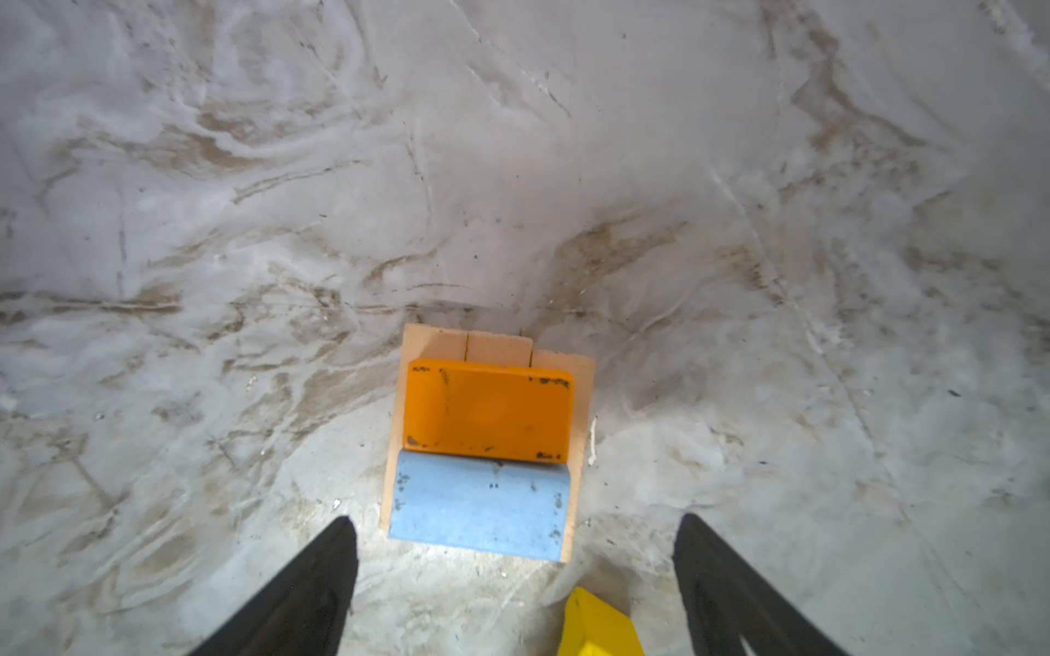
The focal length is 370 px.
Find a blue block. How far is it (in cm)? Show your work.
Position in the image: (479, 504)
Edges: (395, 493), (566, 514)
Size in pixels = √((566 − 395)² + (514 − 493)²) = 172 px
Real size ≈ 5.9 cm
Distance from the camera = focal length × real size / size in pixels = 370 × 5.9 / 172 = 12.7 cm
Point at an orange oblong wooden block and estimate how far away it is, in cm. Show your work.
Position in the image: (490, 411)
Edges: (405, 403), (572, 418)
Size in pixels = √((572 − 405)² + (418 − 403)²) = 168 px
Real size ≈ 5.7 cm
Distance from the camera = focal length × real size / size in pixels = 370 × 5.7 / 168 = 12.6 cm
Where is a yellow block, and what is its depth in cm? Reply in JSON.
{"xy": [599, 630], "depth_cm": 13.9}
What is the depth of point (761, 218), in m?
0.156
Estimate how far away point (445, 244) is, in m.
0.154
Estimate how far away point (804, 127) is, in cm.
15.5
